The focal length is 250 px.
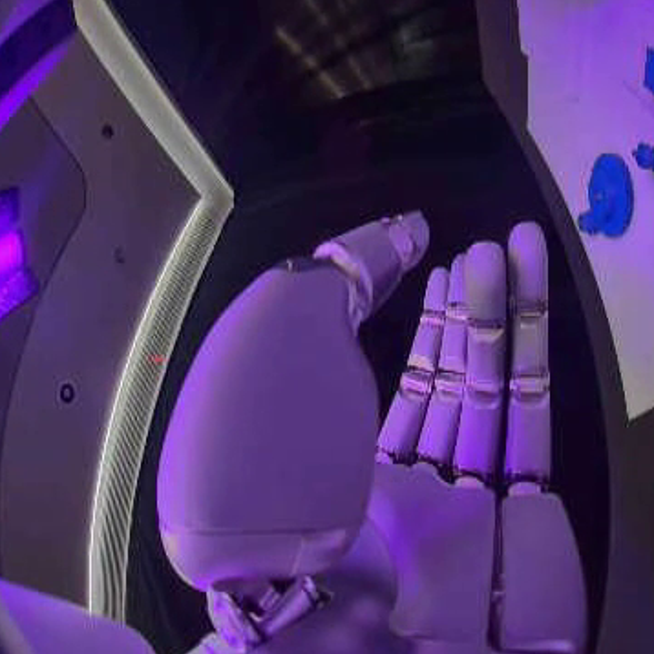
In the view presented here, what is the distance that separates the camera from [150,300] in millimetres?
1260

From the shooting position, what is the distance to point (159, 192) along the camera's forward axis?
1308mm

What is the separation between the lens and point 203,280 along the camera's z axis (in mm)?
1433

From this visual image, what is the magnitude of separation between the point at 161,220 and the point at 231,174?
65.7cm

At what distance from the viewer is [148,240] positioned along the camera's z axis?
1263mm

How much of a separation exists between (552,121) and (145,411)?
5.708 feet

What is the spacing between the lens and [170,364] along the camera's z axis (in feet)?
4.261

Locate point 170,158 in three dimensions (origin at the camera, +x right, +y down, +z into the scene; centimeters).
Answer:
(-108.0, -88.2, 135.6)

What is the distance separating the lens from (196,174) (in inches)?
59.27

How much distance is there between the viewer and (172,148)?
136.6cm

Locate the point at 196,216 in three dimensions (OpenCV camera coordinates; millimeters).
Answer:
(-880, -571, 1477)

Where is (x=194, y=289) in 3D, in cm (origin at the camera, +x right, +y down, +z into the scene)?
(-83.6, -18.1, 144.7)

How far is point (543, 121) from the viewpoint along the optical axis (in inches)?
8.30

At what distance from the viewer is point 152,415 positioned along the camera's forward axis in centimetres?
121.9
